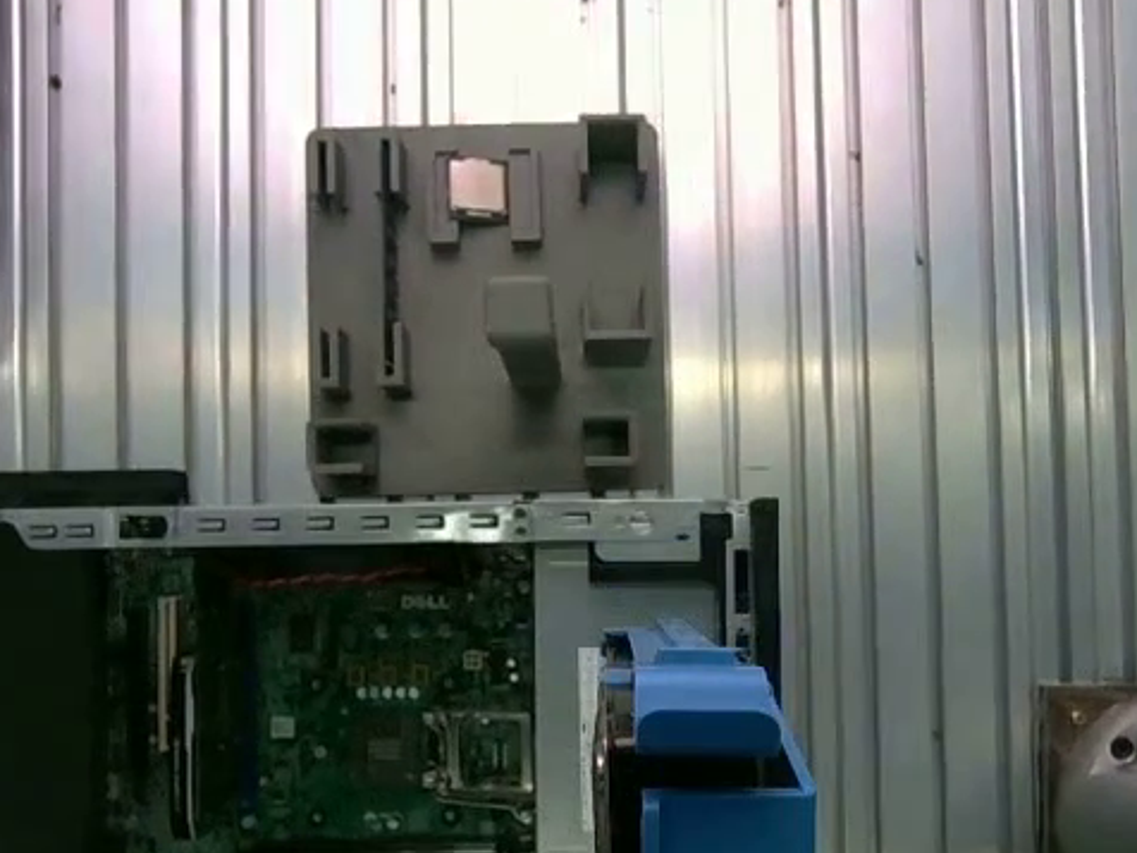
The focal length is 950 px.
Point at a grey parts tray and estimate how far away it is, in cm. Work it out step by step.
Location: (486, 259)
Edge pixels: (310, 311), (663, 302)
Size in the image = √((663 − 310)² + (311 − 302)²) = 353 px
Physical size ≈ 20.8 cm
Depth = focal length × physical size ÷ size in the image = 950 × 20.8 ÷ 353 = 56.0 cm
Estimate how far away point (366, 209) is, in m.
0.555
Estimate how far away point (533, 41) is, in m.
0.570
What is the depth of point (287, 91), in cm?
56.4
